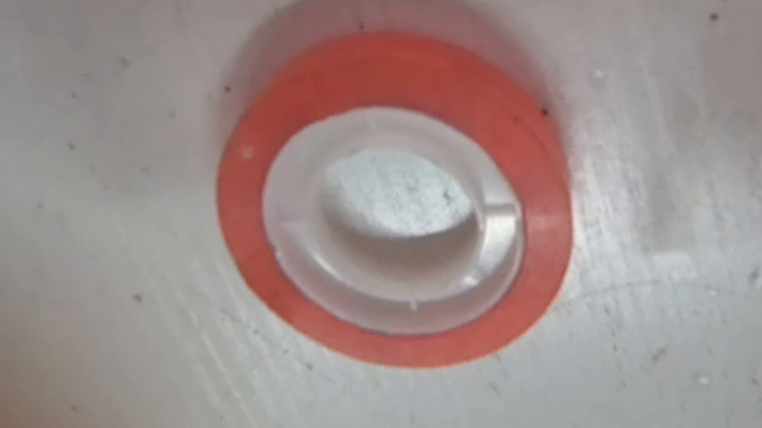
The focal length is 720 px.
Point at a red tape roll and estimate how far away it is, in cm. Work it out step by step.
Location: (383, 69)
Endpoints: (218, 199), (570, 199)
Size in pixels = 570 - 218 = 352 px
True size ≈ 5.5 cm
Depth = focal length · true size / size in pixels = 720 · 5.5 / 352 = 11.2 cm
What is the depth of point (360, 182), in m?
0.116
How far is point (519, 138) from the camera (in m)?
0.105
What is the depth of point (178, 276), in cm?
13.0
